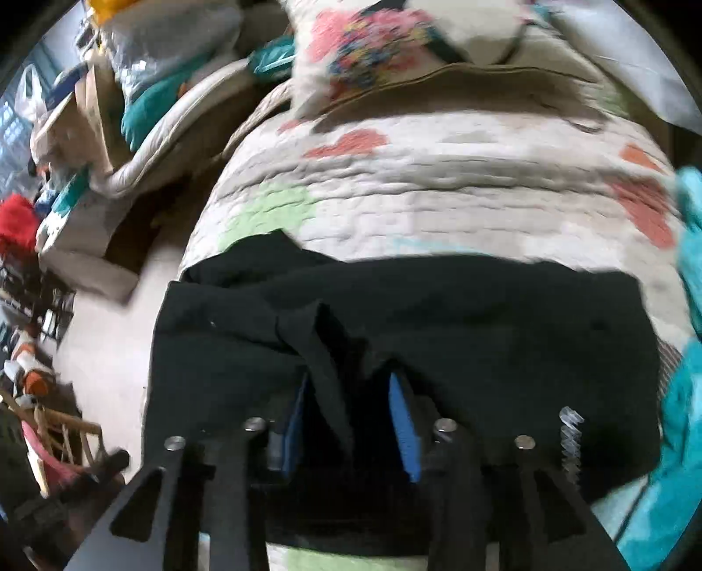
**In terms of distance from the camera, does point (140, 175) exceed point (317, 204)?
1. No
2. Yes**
2

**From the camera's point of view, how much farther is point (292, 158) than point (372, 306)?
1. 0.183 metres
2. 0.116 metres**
2

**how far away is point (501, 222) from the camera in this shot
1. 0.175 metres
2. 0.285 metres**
1

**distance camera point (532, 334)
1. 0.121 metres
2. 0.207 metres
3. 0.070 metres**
1

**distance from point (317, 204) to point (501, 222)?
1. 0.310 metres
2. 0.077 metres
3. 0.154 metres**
3

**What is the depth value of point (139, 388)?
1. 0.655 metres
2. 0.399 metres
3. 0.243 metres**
1

